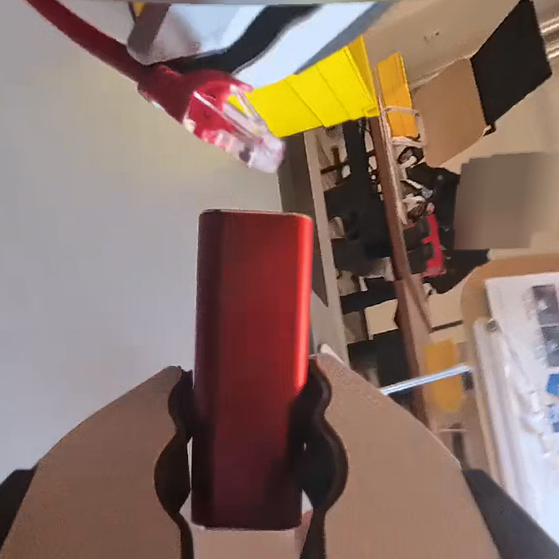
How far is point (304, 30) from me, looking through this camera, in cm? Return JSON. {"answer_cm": 17.9}
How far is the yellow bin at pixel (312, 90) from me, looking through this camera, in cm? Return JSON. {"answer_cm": 49.7}
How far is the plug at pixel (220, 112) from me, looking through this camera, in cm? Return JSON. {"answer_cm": 13.8}
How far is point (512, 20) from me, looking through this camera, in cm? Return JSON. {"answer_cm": 212.6}
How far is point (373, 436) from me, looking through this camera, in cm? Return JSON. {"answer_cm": 9.8}
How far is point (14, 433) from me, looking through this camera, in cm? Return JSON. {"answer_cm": 16.8}
